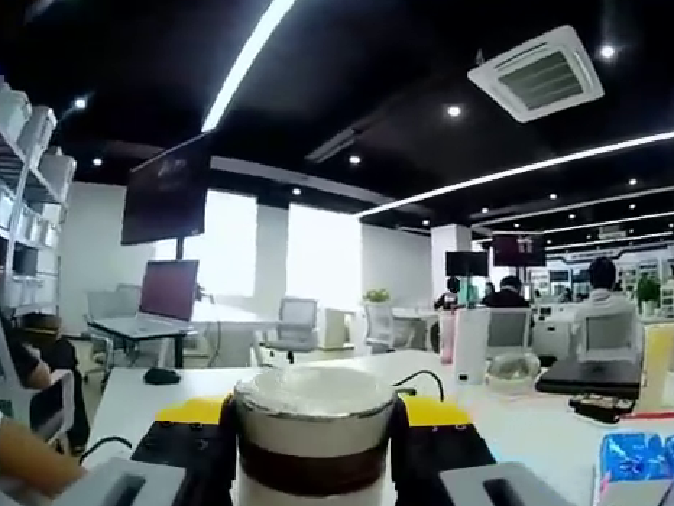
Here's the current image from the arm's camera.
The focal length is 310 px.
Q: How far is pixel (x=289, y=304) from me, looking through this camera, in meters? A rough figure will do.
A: 3.4 m
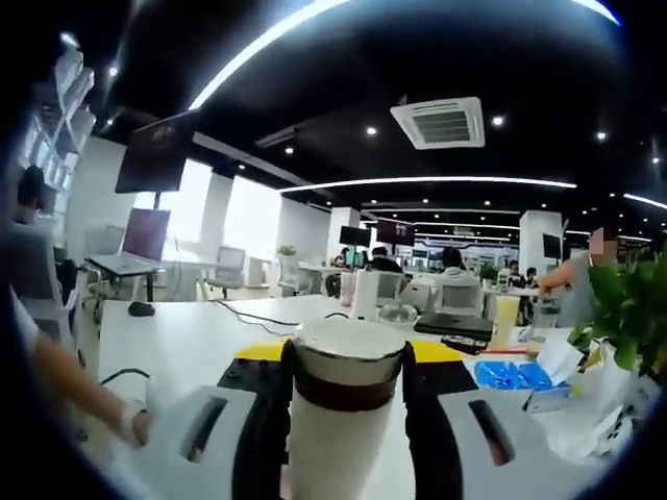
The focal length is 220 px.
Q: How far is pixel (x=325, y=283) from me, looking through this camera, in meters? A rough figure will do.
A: 3.9 m
